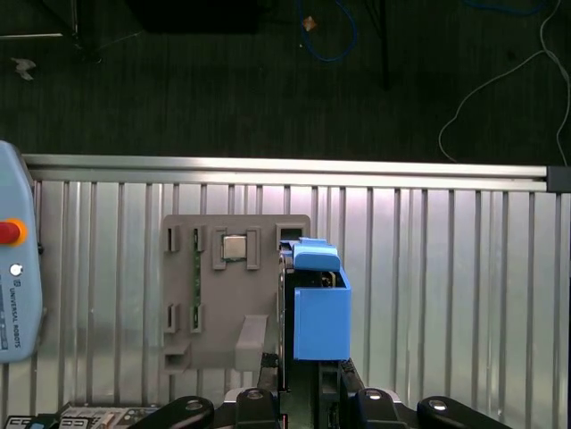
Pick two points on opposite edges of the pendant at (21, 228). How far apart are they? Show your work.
Actual size ≈ 26.9 cm
Opposite edges: (21, 158), (21, 360)
Size in pixels = 360 - 158 = 202 px
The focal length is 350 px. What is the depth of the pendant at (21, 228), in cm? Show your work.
Distance = focal length * actual size / size in pixels = 350 * 26.9 / 202 = 46.6 cm
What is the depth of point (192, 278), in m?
0.492
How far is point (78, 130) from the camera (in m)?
1.304
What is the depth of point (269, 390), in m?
0.118
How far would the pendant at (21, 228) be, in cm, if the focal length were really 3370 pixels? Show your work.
Distance = focal length * actual size / size in pixels = 3370 * 26.9 / 202 = 448.8 cm
